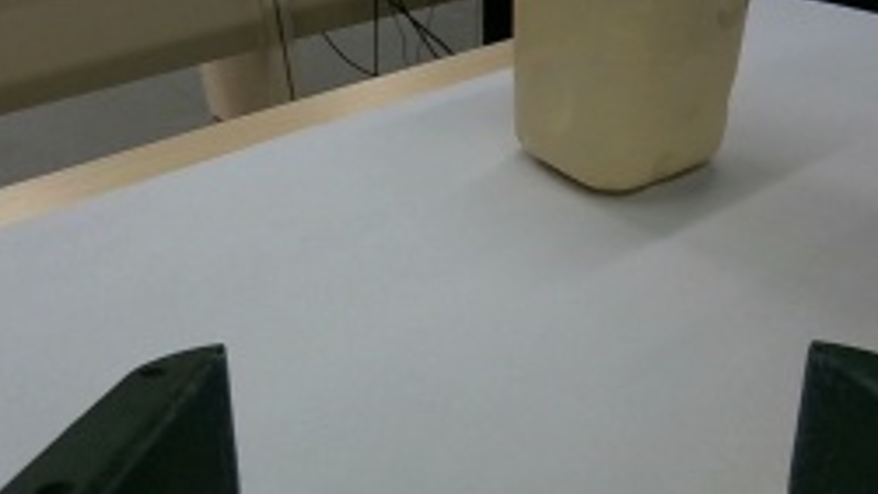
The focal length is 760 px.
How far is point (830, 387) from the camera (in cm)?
9.1
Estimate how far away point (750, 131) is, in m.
0.41
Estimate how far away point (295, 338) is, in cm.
28.7
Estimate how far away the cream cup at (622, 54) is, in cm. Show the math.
Actual size ≈ 9.8 cm
Edges: (515, 54), (739, 54)
Size in pixels = 739 − 515 = 224 px
Depth = focal length × actual size ÷ size in pixels = 760 × 9.8 ÷ 224 = 33.3 cm
